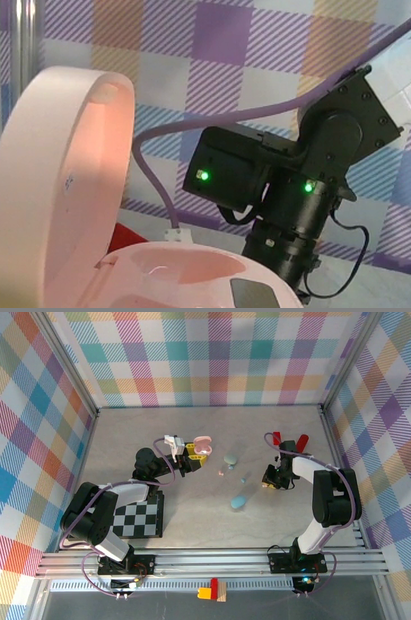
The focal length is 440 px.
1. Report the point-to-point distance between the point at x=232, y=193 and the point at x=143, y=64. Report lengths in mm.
Close to 437 millimeters.
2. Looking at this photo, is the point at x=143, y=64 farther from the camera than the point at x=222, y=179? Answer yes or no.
yes
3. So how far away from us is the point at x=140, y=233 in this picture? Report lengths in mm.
I'd estimate 658 millimeters.
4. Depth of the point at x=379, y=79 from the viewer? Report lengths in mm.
Estimated at 327 millimeters.
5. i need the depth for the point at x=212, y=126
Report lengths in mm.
Depth: 375 millimeters.
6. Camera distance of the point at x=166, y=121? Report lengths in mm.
I'd say 763 millimeters.
